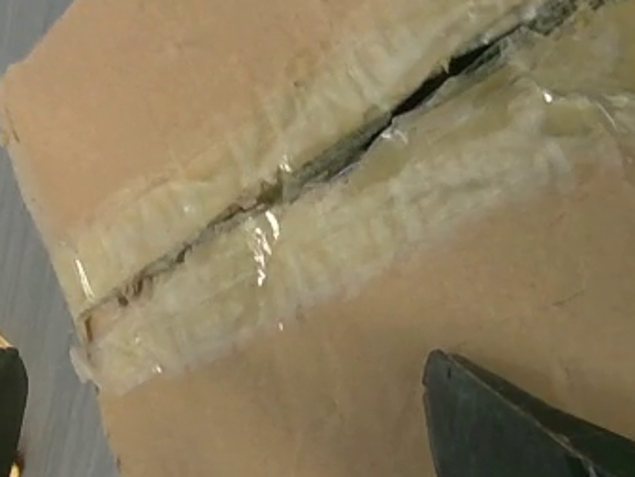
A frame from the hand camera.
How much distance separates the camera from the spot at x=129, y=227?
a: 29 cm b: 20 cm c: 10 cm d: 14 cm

b

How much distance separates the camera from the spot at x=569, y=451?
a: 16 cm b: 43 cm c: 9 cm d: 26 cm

c

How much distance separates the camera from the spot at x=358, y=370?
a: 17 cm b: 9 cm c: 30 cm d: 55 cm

a

